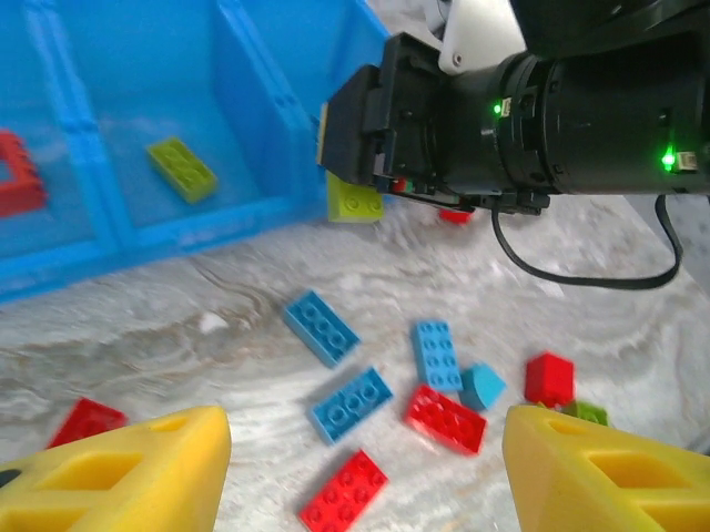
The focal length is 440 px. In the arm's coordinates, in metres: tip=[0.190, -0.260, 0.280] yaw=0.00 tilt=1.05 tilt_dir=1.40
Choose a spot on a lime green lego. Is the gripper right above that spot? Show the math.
Lime green lego: pixel (185, 172)
Where the gripper would land: (257, 512)
Gap right in the picture ≈ -0.105 m
Gap up in the picture ≈ 0.270 m
Picture right, in the arm's axes = (cos(yaw), sin(yaw)) = (cos(0.00), sin(0.00)) = (1.000, 0.000)
Picture up, in the arm's axes = (-sin(yaw), cos(yaw)) = (0.000, 1.000)
Move = gap right × picture right + gap up × picture up = -0.105 × (1.000, 0.000) + 0.270 × (0.000, 1.000) = (-0.105, 0.270) m
New position = tip + move = (0.190, -0.260) + (-0.105, 0.270) = (0.085, 0.010) m
Length of the move = √((-0.105)² + 0.270²) = 0.290 m
Lined up (within 0.02 m)? 0.290 ≥ 0.02, so no
